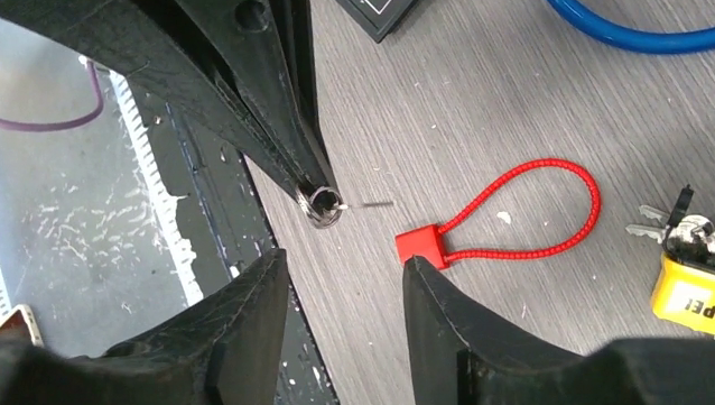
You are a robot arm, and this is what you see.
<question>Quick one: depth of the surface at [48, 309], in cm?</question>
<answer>61.1 cm</answer>
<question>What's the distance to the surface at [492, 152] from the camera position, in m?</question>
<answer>0.339 m</answer>
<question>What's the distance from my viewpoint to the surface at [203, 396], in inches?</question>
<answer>2.7 in</answer>
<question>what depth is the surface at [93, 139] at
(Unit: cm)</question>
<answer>55.2 cm</answer>
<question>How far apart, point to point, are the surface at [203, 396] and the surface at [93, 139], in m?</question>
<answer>0.569 m</answer>
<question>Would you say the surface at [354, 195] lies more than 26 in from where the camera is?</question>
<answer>no</answer>
